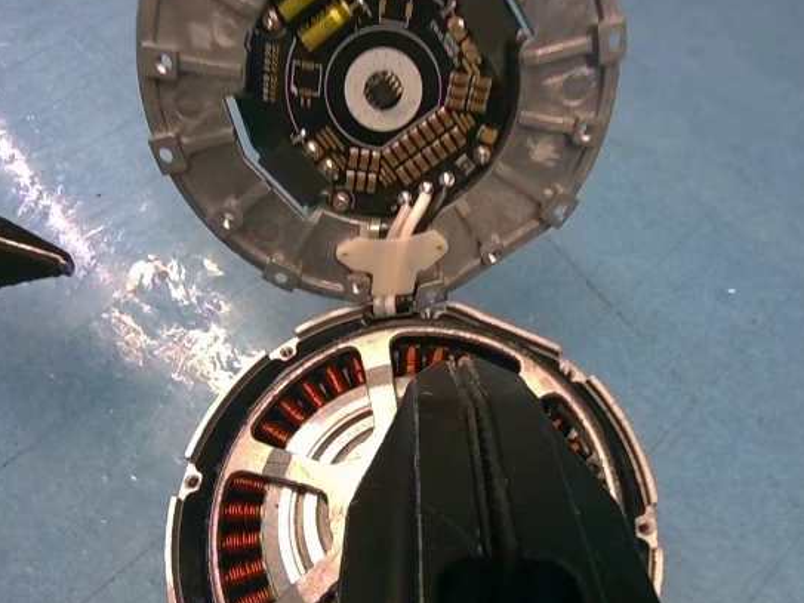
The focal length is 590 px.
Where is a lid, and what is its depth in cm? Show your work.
Location: (375, 123)
Endpoints: (151, 135), (603, 135)
Size in pixels = 603 - 151 = 452 px
Real size ≈ 8.8 cm
Distance from the camera = focal length * real size / size in pixels = 590 * 8.8 / 452 = 11.5 cm
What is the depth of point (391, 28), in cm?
11.0
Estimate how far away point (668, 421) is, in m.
0.151
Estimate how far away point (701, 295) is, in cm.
16.9
